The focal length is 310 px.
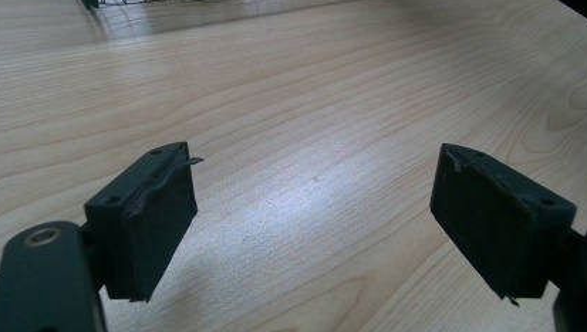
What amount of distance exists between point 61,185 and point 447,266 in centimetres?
18.5

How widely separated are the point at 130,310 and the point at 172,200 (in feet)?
0.19

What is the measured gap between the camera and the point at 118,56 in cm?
18.2

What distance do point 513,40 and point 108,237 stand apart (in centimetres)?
39.9

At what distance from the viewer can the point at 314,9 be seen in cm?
26.1

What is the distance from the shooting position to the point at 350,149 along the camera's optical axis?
0.601 ft

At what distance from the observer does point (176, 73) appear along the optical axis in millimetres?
185

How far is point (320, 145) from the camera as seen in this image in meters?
0.18

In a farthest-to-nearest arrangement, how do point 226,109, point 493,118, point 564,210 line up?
point 493,118 → point 226,109 → point 564,210

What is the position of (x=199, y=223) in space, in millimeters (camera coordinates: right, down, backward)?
(-42, 26, -139)

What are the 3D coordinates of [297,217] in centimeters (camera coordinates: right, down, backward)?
(0.2, 2.5, -15.2)

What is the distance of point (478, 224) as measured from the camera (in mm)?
83

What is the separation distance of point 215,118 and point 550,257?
0.15 metres

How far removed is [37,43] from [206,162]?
123 mm

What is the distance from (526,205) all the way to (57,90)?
0.20 meters

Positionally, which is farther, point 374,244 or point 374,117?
point 374,117

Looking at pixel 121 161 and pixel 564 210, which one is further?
pixel 121 161

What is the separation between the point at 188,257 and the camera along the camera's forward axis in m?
0.13

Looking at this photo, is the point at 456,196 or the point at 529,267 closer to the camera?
the point at 529,267

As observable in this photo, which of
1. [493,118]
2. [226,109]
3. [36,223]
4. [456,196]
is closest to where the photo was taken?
[456,196]

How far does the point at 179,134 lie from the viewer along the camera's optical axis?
0.16m

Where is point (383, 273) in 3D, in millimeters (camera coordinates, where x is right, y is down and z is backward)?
(42, 51, -145)

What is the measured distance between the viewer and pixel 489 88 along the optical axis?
0.26 meters
